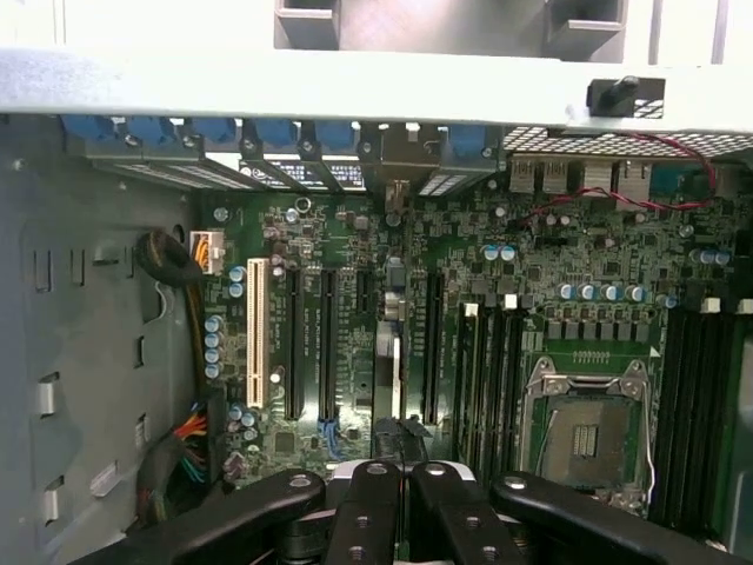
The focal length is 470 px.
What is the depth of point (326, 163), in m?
0.168
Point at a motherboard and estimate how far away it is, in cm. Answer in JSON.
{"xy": [511, 320], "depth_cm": 27.2}
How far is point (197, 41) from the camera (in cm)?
27.6
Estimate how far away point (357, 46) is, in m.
0.272
